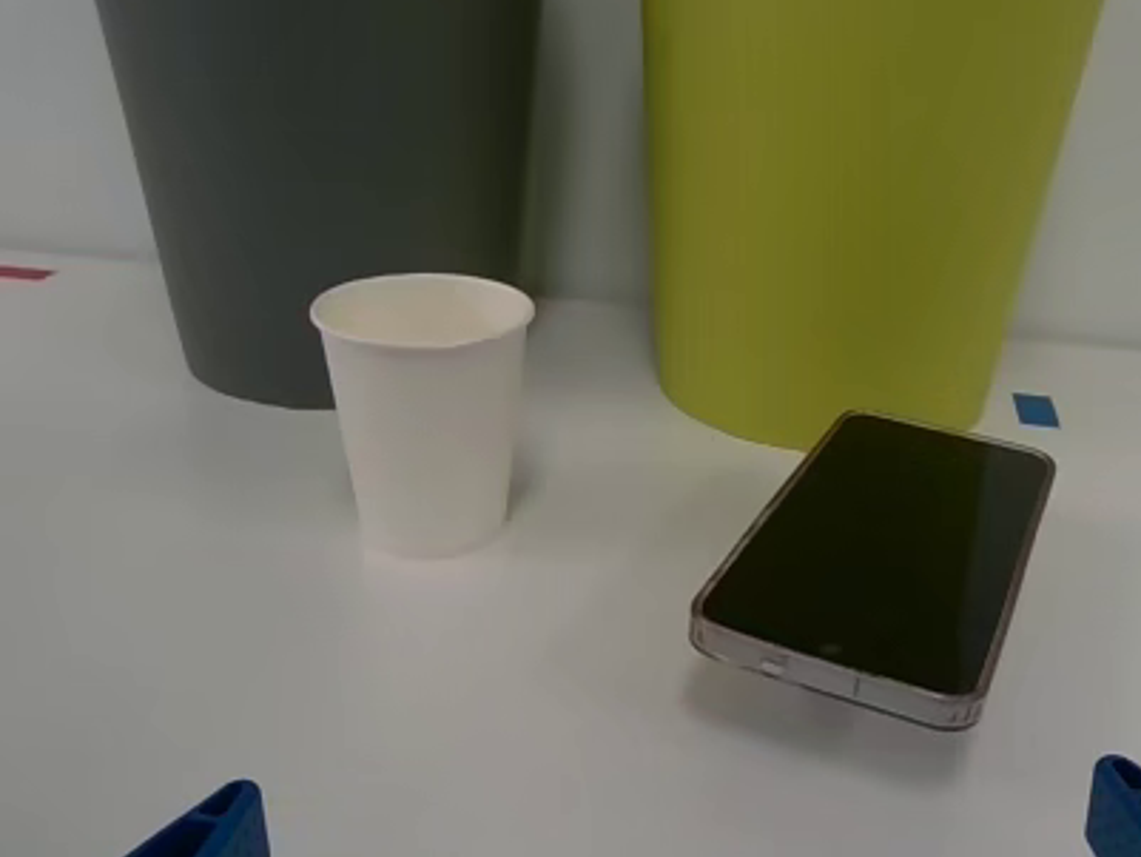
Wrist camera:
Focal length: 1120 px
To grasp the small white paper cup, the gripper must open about 5.7 centimeters.
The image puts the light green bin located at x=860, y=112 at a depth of 40.5 centimeters.
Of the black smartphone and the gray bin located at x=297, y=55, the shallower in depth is the black smartphone.
